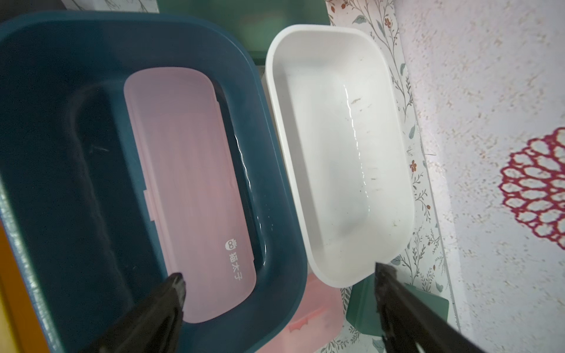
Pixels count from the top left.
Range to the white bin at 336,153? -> 28.1 centimetres
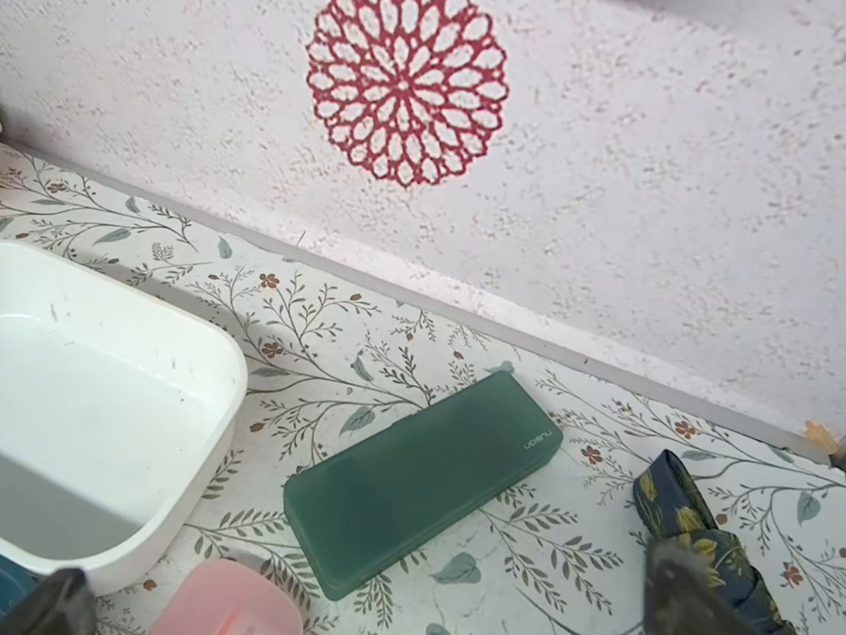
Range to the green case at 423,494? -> 37.7 centimetres
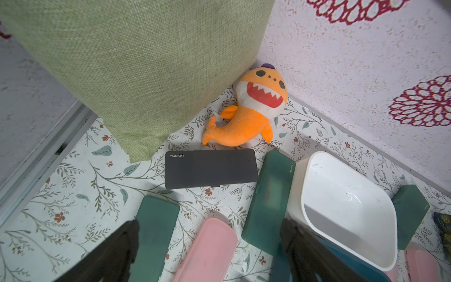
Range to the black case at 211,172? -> 31.5 centimetres
